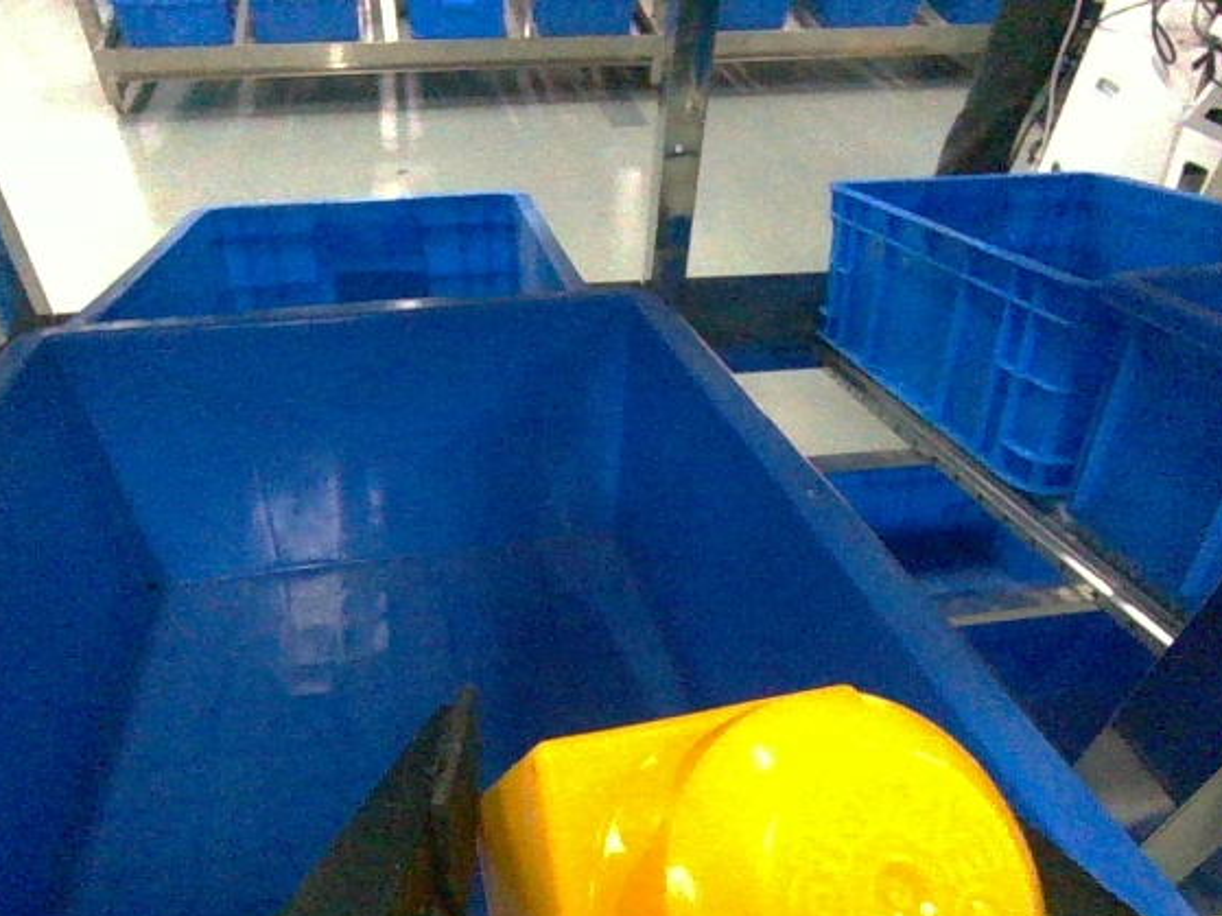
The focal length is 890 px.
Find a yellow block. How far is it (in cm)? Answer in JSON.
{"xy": [772, 877], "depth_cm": 6.1}
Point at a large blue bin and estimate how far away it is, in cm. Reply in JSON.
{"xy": [294, 659], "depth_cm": 51.5}
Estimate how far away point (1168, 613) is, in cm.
57.7
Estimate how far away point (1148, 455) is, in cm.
56.1
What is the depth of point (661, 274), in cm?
95.1
